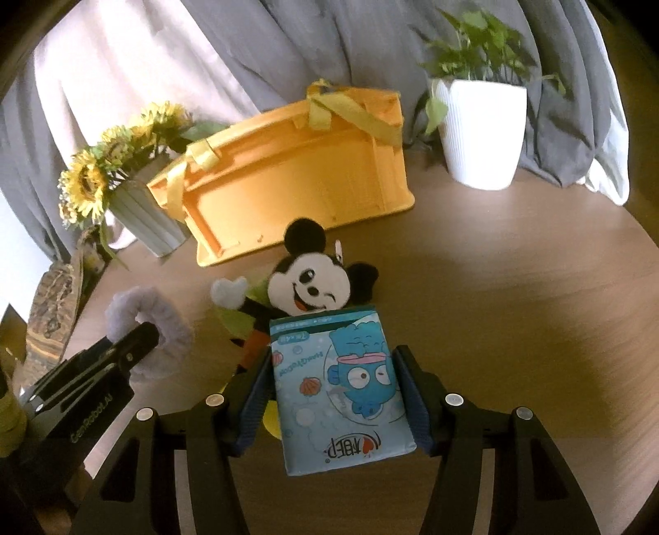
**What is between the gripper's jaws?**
A light blue pack with a blue cartoon character on it is between the jaws.

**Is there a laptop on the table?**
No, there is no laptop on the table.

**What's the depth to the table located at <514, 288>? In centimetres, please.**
18.1

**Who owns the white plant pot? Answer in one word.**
Unknown

